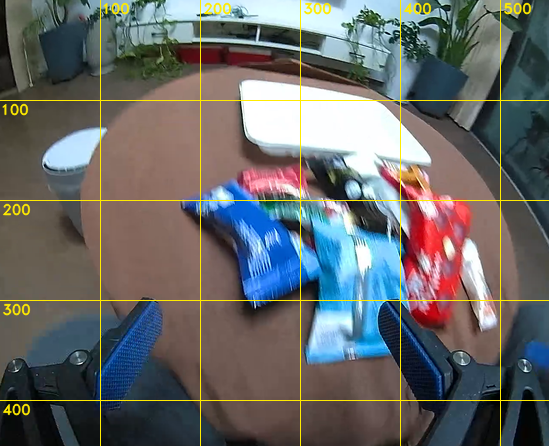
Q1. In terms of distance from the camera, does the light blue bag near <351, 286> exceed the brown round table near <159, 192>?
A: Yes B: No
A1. B: No

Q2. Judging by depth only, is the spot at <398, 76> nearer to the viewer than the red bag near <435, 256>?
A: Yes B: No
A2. B: No

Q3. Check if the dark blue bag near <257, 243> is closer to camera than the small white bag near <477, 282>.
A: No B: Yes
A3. B: Yes

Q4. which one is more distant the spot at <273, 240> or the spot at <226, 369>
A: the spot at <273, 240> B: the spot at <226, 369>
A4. A: the spot at <273, 240>

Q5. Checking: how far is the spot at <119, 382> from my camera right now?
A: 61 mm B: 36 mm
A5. A: 61 mm

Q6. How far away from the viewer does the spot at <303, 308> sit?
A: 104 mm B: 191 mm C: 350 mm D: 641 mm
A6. B: 191 mm

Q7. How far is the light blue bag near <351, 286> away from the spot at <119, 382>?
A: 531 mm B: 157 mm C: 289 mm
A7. B: 157 mm

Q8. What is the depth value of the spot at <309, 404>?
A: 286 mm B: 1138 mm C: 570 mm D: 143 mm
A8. D: 143 mm

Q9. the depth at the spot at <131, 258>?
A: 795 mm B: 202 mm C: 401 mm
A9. B: 202 mm

